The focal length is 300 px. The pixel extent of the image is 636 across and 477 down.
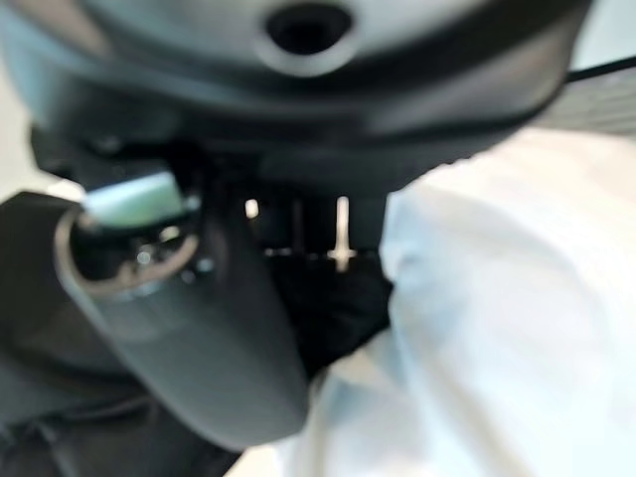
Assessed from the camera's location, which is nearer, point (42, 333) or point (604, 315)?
point (604, 315)

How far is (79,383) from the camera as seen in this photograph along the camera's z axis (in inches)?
5.85

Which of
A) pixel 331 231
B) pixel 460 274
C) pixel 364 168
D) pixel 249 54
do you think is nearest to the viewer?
pixel 249 54

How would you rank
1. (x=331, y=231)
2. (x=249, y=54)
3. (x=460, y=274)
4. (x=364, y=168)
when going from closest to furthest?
(x=249, y=54)
(x=364, y=168)
(x=331, y=231)
(x=460, y=274)

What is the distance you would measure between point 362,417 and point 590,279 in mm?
107

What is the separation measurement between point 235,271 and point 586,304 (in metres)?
0.137

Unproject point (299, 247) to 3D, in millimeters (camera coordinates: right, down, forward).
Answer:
(-6, 0, 106)

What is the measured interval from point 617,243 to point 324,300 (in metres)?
0.126

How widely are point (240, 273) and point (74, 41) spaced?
0.045m

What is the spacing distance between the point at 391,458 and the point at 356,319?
50 mm

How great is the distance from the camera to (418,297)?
0.447ft

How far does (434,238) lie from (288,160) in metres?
0.110

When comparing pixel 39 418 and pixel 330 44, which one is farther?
pixel 39 418

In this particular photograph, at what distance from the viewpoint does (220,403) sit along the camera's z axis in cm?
7.5

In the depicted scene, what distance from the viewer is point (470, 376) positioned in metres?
0.114

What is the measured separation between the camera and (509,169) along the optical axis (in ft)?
0.548

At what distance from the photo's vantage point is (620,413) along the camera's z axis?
9.7 centimetres

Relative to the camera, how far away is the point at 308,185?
71mm

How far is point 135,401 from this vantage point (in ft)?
0.478

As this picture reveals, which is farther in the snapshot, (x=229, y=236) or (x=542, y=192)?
(x=542, y=192)

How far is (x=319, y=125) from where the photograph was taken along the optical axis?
0.051 metres

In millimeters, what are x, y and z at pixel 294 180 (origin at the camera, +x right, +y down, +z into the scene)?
(-5, -16, 69)

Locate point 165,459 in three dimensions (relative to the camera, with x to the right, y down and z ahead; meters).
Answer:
(-0.069, 0.096, 0.136)
